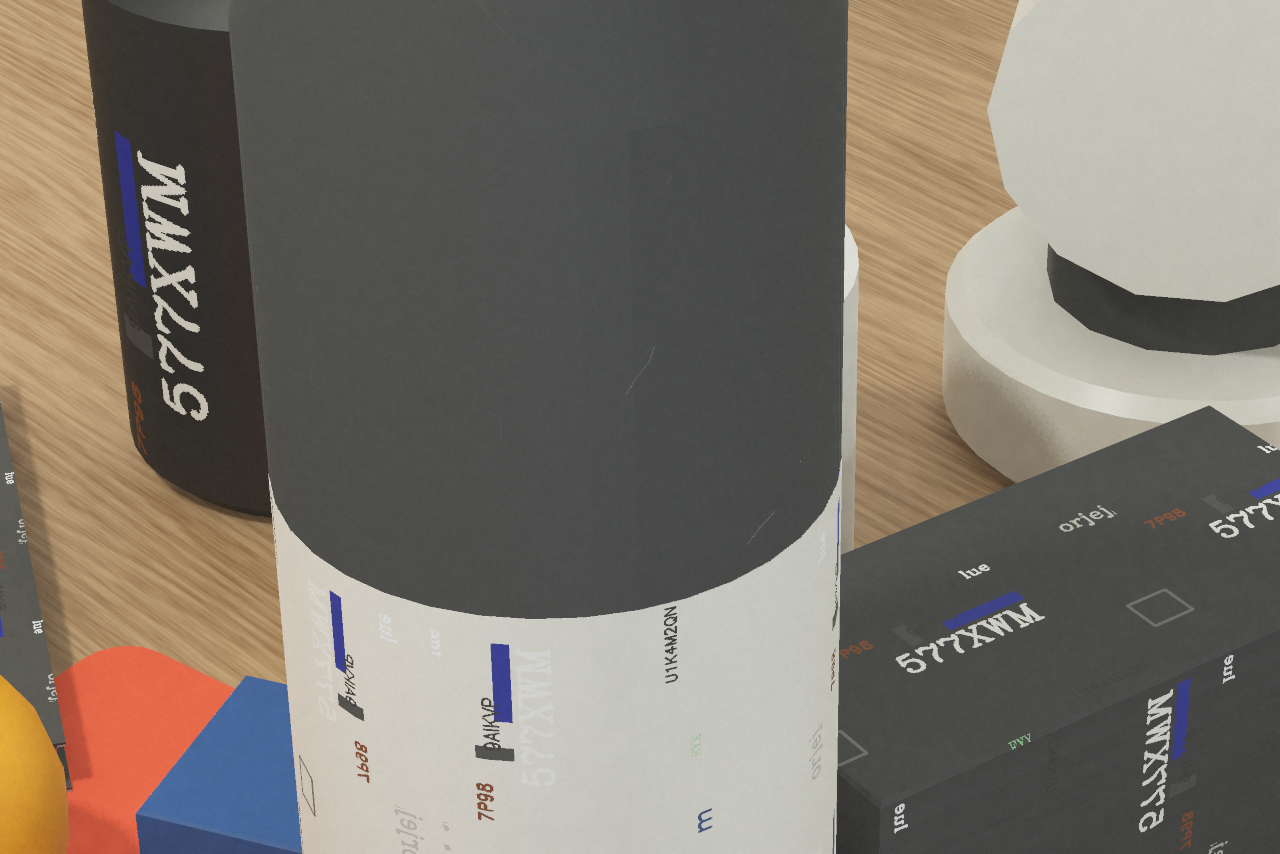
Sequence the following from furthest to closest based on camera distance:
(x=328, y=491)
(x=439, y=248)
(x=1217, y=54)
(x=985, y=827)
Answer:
(x=1217, y=54)
(x=985, y=827)
(x=328, y=491)
(x=439, y=248)

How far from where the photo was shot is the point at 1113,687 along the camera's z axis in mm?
622

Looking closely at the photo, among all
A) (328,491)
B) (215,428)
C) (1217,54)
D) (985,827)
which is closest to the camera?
(328,491)

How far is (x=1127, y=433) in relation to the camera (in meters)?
0.779

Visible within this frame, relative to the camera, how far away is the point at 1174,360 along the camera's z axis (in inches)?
31.09

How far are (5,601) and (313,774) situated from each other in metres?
0.228

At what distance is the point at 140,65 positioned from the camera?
746mm

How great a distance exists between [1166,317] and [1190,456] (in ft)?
0.353

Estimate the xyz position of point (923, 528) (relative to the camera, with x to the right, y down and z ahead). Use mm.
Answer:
(54, 19, 666)

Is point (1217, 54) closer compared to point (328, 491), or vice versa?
point (328, 491)

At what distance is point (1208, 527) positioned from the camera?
665 mm

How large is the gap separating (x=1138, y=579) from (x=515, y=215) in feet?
0.738

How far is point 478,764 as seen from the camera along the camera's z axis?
1.685 feet

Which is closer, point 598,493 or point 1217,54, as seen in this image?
point 598,493

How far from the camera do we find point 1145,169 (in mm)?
754

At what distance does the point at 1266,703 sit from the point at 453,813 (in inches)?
7.54

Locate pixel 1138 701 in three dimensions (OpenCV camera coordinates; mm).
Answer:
(89, 49, 623)

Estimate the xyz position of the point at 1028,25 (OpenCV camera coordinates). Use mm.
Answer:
(83, -86, 742)

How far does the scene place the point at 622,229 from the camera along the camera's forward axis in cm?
46.5

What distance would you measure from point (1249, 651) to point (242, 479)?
0.848 feet

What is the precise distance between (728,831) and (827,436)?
0.063 meters

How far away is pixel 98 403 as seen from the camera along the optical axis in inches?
33.43
